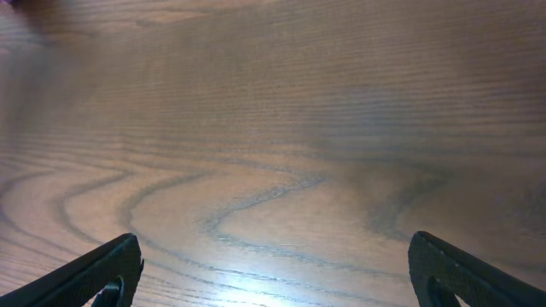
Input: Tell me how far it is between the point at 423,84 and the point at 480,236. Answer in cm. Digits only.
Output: 11.3
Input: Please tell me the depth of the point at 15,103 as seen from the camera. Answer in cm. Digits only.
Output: 37.2
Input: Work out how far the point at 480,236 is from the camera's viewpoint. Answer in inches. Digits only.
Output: 6.9
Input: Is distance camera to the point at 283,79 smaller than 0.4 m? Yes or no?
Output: yes
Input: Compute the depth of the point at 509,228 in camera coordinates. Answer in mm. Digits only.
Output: 172
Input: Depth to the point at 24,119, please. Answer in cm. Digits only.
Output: 35.8
